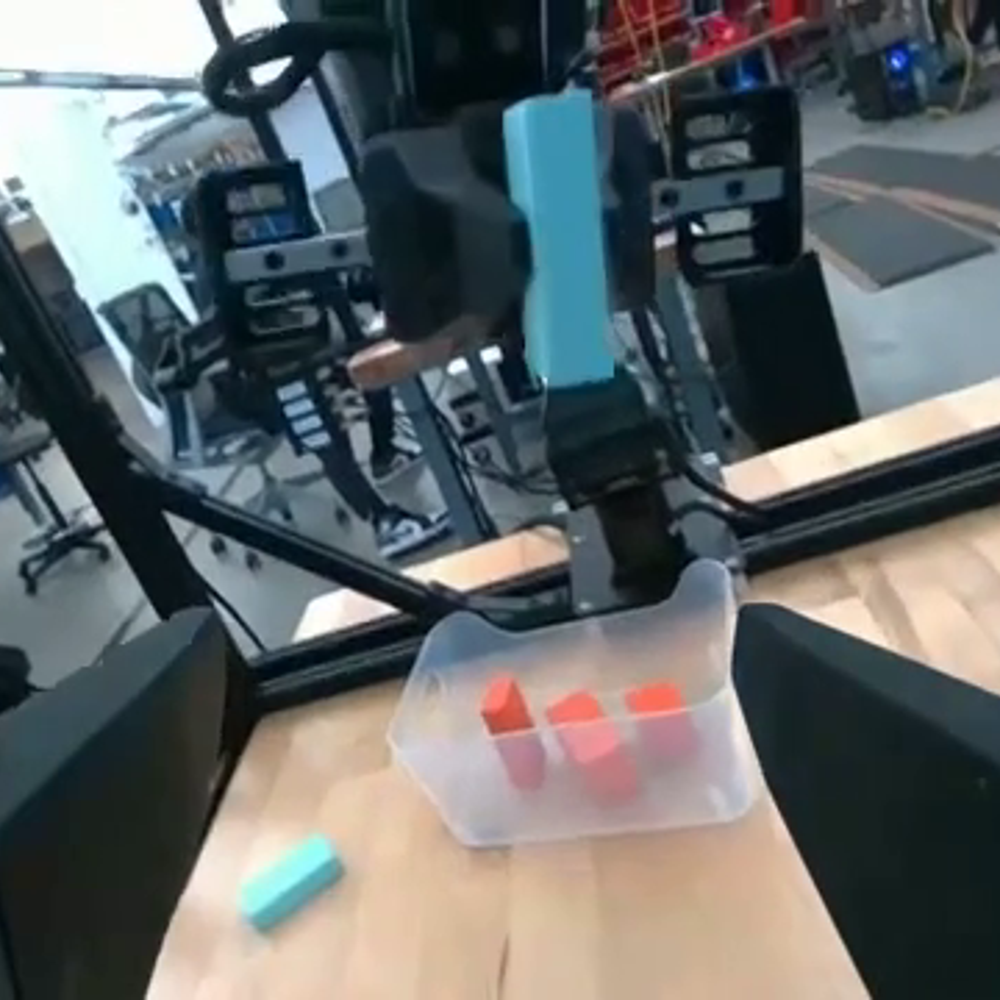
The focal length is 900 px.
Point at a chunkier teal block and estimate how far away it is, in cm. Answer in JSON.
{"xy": [306, 870], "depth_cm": 53.8}
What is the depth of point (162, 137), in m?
5.003
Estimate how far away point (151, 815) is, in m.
0.082
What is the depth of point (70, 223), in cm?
497.0
